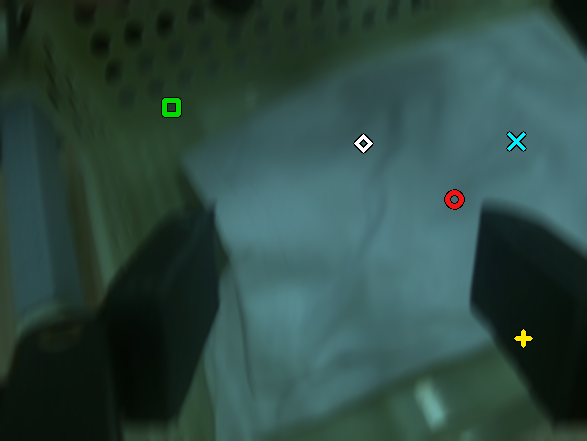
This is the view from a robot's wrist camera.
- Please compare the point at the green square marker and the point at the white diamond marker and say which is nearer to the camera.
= point at the white diamond marker
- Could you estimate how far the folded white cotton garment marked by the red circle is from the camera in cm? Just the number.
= 19.1
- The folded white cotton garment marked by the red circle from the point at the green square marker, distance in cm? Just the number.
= 15.1
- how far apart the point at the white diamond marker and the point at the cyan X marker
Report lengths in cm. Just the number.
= 6.7
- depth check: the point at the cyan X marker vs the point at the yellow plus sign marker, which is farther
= point at the cyan X marker
